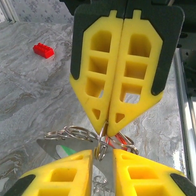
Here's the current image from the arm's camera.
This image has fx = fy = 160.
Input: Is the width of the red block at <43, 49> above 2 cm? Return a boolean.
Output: true
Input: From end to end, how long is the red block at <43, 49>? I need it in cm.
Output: roughly 6.9 cm
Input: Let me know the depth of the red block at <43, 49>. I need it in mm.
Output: roughly 487 mm
